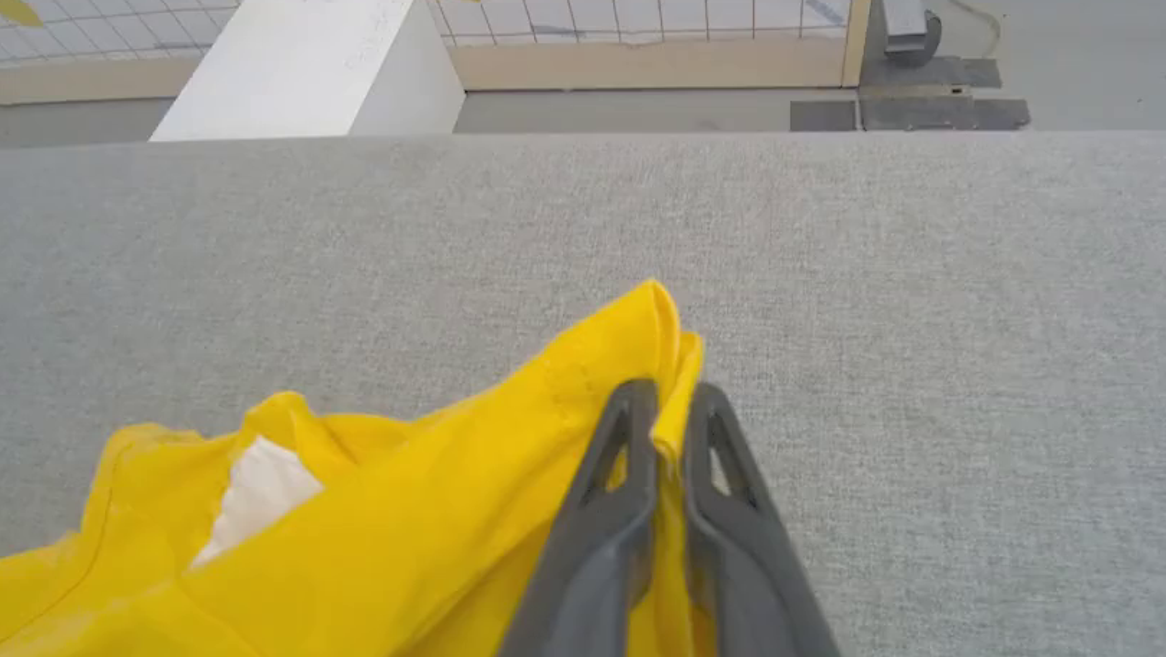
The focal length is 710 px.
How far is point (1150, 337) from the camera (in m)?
0.215
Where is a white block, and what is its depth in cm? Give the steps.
Pixel: (326, 65)
Edge pixels: (197, 67), (449, 60)
Size in the image = √((449 − 197)² + (67 − 60)²) = 252 px
True size ≈ 26.5 cm
Depth = focal length × true size ÷ size in the image = 710 × 26.5 ÷ 252 = 74.7 cm
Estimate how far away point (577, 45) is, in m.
0.808
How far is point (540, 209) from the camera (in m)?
0.277
